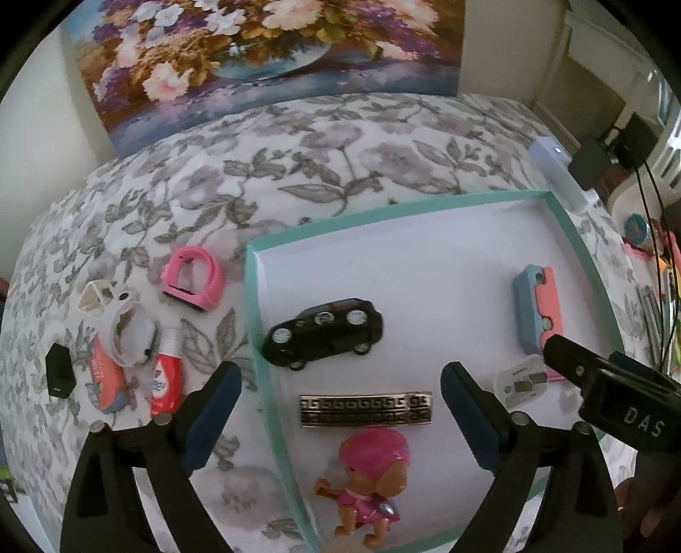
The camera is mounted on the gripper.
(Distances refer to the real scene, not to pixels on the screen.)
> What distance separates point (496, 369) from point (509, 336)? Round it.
~1 in
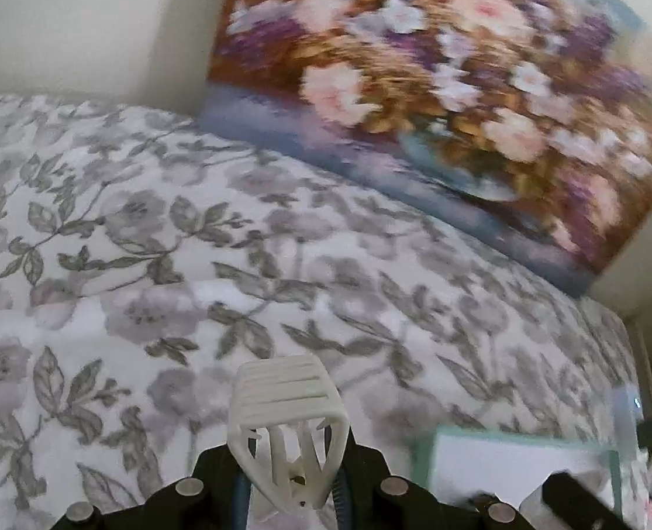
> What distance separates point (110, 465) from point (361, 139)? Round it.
~15 in
